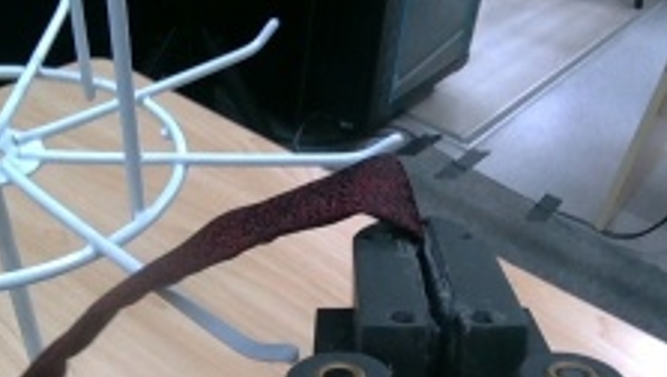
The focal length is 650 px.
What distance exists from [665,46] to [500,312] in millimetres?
2958

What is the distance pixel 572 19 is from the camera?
279.9 cm

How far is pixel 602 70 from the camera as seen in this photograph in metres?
2.399

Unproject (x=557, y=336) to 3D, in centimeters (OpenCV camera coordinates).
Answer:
(14.1, 9.3, 39.6)

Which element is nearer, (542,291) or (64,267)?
(64,267)

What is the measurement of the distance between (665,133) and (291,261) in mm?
1361

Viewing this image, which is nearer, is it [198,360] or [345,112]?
[198,360]

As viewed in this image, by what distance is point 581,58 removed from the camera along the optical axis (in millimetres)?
2471

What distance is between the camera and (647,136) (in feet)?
4.737

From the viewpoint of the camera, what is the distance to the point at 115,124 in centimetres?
56.8

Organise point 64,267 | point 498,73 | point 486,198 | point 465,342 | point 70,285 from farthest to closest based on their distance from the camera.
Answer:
point 498,73, point 486,198, point 70,285, point 64,267, point 465,342

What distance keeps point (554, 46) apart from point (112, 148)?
7.596 feet

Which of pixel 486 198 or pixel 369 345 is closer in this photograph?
pixel 369 345

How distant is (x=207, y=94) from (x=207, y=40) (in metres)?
0.195

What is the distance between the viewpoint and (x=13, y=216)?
0.462 metres

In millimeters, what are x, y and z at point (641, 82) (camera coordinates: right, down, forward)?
(1121, -383, 2342)

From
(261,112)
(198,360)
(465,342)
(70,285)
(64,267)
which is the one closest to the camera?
(465,342)

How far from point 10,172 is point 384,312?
12.0cm

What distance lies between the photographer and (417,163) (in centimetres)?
179.5

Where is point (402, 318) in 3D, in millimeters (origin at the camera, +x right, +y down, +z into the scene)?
(9, 17, 84)

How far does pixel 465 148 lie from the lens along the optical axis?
1.871 meters

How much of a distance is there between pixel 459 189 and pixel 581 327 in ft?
4.304

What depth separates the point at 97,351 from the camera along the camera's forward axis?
36.7cm
